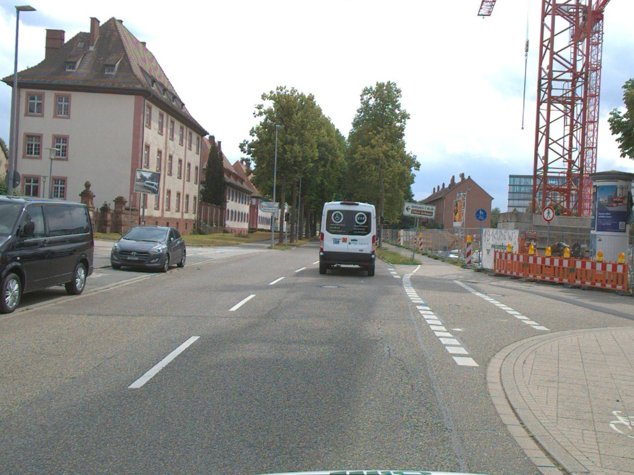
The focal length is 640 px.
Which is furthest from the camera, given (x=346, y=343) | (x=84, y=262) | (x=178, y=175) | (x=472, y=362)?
(x=178, y=175)

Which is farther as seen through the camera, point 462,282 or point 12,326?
point 462,282

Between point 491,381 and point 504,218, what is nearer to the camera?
point 491,381

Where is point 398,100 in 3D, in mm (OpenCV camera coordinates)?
(8771, -14070, 68629)

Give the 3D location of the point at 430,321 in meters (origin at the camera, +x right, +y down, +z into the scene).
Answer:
(1.97, 1.40, 11.08)

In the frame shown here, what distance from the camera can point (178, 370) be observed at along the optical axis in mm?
6968

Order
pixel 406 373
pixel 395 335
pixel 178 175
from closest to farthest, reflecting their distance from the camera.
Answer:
pixel 406 373 < pixel 395 335 < pixel 178 175

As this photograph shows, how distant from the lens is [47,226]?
12.7 meters

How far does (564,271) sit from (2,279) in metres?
21.2

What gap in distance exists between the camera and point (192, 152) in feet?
238

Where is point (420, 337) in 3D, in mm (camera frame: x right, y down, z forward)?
(1491, 1382, 9184)

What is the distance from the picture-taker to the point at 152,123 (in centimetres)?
5720

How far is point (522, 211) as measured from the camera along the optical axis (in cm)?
3179

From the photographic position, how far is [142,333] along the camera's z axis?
30.6 feet

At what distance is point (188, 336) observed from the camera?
9100 millimetres

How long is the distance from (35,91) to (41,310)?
158 ft

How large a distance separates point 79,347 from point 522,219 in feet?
89.3

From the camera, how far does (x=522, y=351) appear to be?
8.61 m

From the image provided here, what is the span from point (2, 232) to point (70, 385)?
5.84 m

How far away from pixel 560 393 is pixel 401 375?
1.64 m

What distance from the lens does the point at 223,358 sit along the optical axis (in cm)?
767

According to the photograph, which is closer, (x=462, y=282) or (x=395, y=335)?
(x=395, y=335)

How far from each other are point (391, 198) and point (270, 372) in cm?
6233
